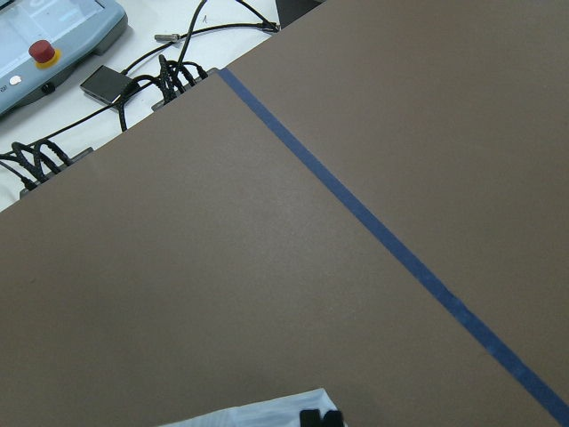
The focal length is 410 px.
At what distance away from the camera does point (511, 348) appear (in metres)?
0.229

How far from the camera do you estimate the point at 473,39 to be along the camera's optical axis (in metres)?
0.346

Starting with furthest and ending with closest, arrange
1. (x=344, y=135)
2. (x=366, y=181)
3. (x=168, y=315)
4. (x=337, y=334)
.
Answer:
(x=344, y=135) > (x=366, y=181) > (x=168, y=315) > (x=337, y=334)

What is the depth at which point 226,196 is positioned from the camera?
0.310m

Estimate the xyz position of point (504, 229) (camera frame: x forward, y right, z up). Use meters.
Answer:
(0.263, 0.140, -0.011)

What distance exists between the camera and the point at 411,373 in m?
0.231

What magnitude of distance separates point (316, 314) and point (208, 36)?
45.6 cm

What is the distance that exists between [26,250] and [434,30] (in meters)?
0.382

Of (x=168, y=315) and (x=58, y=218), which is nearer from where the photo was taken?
(x=168, y=315)

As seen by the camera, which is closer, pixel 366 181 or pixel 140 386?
pixel 140 386

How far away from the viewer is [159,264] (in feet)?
0.957

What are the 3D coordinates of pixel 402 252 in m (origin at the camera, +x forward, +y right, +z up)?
(0.266, 0.076, -0.026)

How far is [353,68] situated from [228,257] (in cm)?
19.5

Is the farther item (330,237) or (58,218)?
(58,218)

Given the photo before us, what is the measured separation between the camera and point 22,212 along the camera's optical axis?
33.6 centimetres

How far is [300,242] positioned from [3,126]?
487 millimetres

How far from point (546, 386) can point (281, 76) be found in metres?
0.293

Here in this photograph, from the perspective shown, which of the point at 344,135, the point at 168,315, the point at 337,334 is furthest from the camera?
the point at 344,135

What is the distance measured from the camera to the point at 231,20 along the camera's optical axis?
1.895 ft

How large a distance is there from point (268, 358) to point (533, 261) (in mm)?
172

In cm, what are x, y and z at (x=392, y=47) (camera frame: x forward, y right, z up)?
(35.7, 9.3, 14.3)

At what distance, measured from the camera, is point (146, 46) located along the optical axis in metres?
0.579

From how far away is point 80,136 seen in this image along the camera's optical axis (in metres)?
0.520
